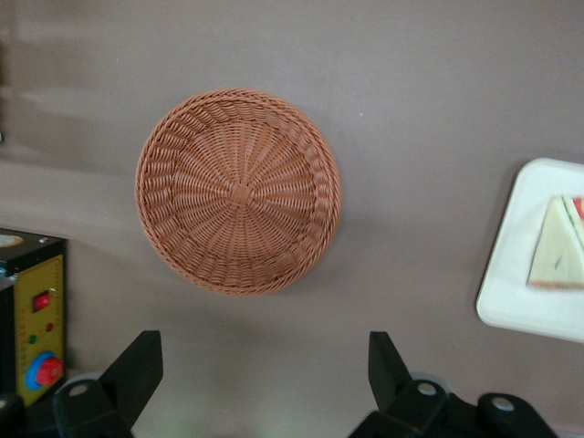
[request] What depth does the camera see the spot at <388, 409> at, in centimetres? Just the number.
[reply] 9.6
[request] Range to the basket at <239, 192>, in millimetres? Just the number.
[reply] 537
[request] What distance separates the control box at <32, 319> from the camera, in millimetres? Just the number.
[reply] 527
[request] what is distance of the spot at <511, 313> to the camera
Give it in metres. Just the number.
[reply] 0.567
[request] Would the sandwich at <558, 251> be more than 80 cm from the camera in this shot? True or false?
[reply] false
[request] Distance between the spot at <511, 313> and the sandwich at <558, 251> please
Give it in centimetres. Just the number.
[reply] 12.0
